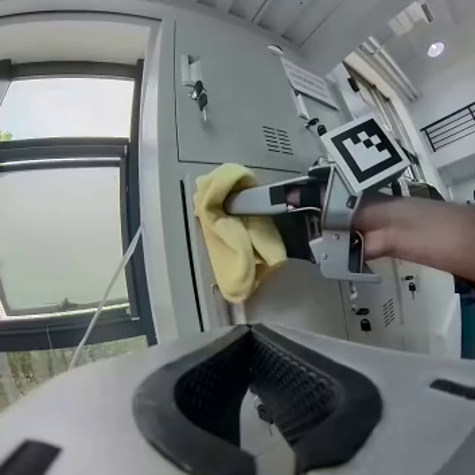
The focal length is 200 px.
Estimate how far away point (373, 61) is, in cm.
346.7
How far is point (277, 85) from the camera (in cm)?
46.7
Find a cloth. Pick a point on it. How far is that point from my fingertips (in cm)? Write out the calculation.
Where the fingertips would meet: at (258, 318), depth ≈ 11.0 cm
Cloth: at (237, 232), depth ≈ 23.0 cm
Forward = object depth − fingertip depth = 23.0 − 11.0 = 12.0 cm
Right of the fingertips ≈ -1.6 cm
Down from the fingertips ≈ -4.6 cm
Distance = √(forward² + right² + down²) = √(12.0² + (-1.6)² + (-4.6)²) = 13.0 cm
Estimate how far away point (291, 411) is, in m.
0.065
